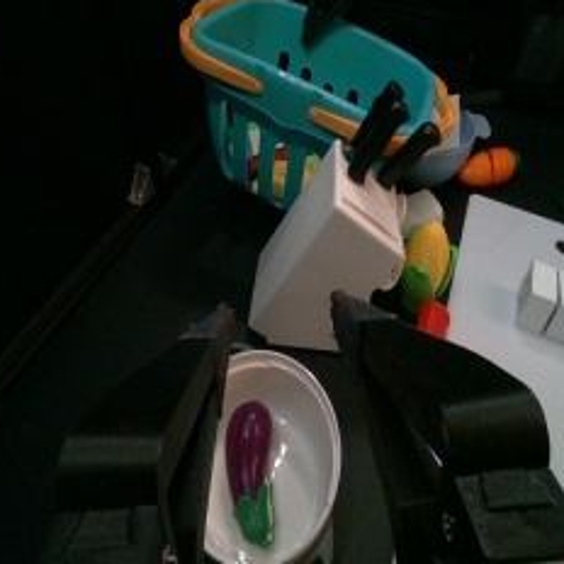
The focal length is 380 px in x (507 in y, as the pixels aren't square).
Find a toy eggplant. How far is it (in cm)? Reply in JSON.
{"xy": [249, 429], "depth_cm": 28.2}
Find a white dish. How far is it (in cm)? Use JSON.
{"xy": [305, 450], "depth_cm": 29.3}
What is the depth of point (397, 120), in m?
0.269
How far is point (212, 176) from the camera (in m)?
0.524
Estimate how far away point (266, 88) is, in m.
0.347
